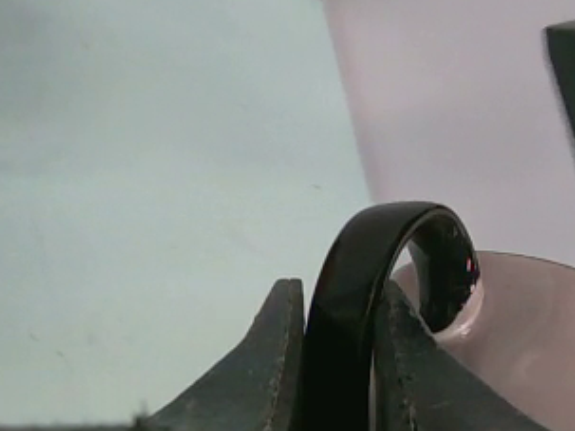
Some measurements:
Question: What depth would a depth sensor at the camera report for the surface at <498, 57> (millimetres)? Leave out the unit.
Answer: 714

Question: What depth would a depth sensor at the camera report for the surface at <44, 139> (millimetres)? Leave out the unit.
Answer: 512

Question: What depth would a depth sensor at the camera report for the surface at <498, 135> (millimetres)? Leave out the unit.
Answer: 711

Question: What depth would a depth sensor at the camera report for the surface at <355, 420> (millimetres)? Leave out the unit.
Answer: 113

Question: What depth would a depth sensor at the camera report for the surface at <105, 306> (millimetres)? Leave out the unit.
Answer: 506

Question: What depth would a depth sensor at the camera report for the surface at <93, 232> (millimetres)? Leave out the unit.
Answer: 518

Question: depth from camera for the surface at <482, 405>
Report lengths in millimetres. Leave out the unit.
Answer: 82

